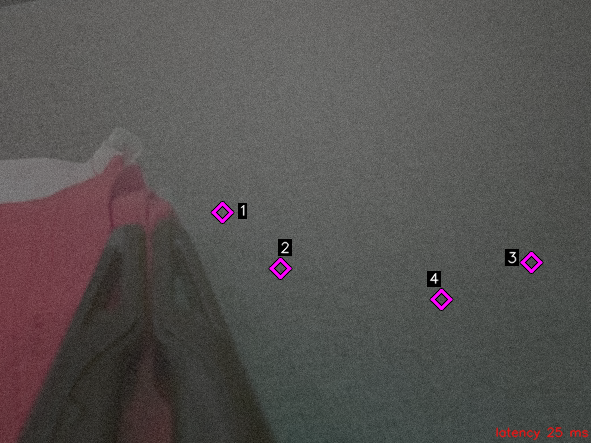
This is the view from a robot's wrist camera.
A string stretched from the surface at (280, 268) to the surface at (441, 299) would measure 4.7 cm.
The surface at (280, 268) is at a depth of 18.1 cm.
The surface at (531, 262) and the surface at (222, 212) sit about 9.4 cm from each other.
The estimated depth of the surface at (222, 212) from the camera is 19.1 cm.
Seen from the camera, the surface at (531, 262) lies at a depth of 19.4 cm.
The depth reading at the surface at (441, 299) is 18.2 cm.
